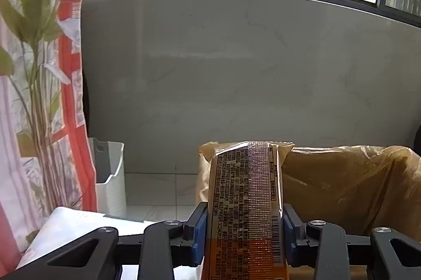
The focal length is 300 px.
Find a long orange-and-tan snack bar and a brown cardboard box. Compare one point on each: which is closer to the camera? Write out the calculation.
Long orange-and-tan snack bar: pixel (246, 209), depth ~ 12.4 cm
Brown cardboard box: pixel (361, 184), depth ~ 40.1 cm
Compare the depths: 12.4 < 40.1
Answer: long orange-and-tan snack bar
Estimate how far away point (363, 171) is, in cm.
39.7
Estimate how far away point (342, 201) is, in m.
0.404
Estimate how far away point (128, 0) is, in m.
1.179
